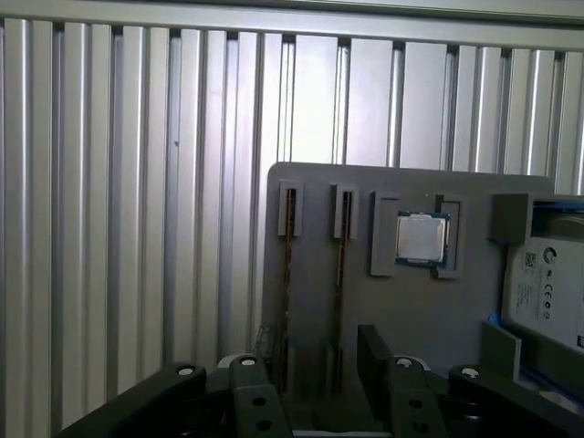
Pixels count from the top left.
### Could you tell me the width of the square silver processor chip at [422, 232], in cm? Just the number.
3.2

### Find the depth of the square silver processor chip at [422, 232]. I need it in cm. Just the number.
24.6

